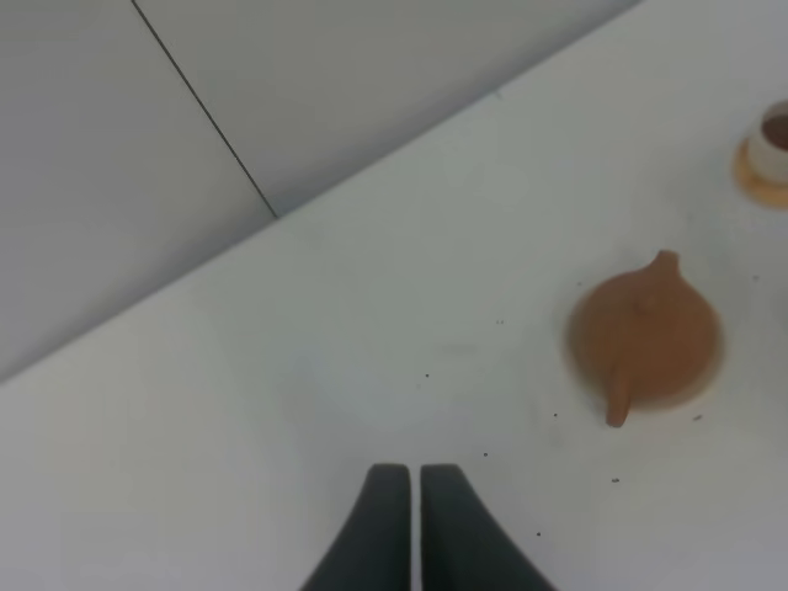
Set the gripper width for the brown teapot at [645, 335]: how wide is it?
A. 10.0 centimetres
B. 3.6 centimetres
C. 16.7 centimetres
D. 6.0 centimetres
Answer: A.
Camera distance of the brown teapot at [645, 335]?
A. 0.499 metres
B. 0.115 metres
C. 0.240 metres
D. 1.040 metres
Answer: A.
